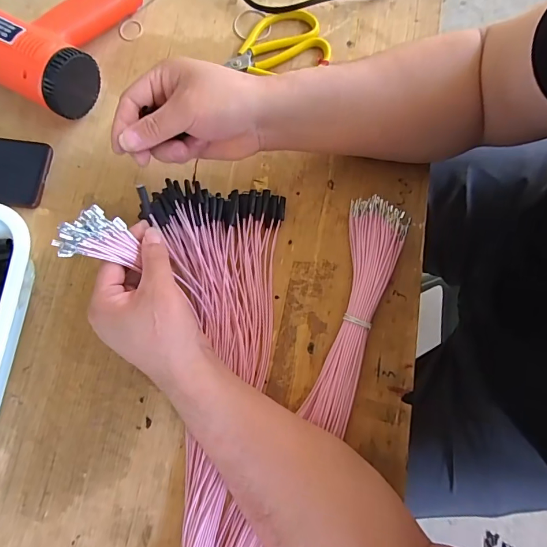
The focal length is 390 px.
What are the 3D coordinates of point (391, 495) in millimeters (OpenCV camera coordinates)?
(95, 180, 327)

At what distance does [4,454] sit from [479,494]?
1.626 feet

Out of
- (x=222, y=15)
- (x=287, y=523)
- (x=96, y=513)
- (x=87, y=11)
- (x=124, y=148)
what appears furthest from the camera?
(x=222, y=15)

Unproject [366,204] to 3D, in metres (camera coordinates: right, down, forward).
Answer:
(0.093, -0.071, 0.409)

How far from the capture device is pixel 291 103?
0.340 m

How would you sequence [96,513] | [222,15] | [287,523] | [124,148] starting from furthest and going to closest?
[222,15], [96,513], [124,148], [287,523]

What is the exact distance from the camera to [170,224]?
1.262 ft

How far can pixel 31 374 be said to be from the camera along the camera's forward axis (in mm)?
375

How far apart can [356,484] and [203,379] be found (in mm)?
140

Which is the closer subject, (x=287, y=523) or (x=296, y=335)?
(x=287, y=523)

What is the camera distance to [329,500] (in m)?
0.285

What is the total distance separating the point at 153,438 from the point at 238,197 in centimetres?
25.3

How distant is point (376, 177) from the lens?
1.439 ft

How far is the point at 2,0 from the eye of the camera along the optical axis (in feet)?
1.553

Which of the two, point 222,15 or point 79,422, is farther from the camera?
point 222,15

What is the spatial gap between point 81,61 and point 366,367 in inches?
16.71

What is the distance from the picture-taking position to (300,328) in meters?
0.398

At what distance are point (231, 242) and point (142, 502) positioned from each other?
26.0cm

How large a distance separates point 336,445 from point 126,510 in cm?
20.2

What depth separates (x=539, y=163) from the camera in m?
0.484

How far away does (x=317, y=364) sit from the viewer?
390 mm

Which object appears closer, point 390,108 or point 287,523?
point 287,523

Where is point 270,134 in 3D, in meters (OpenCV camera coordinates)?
(-0.004, -0.124, 0.353)
